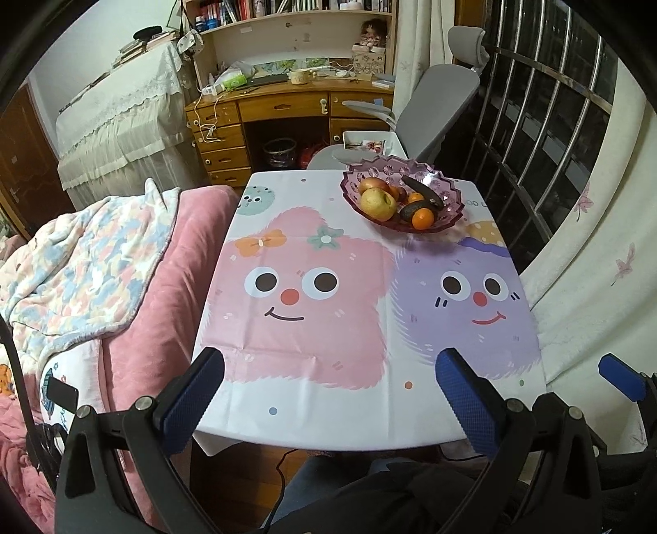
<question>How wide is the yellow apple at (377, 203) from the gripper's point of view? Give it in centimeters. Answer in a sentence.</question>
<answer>The yellow apple at (377, 203) is approximately 7.3 cm in width.</answer>
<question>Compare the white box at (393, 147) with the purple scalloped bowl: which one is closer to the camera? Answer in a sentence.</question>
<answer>In the comparison between the white box at (393, 147) and the purple scalloped bowl, the closer to the camera is the purple scalloped bowl.</answer>
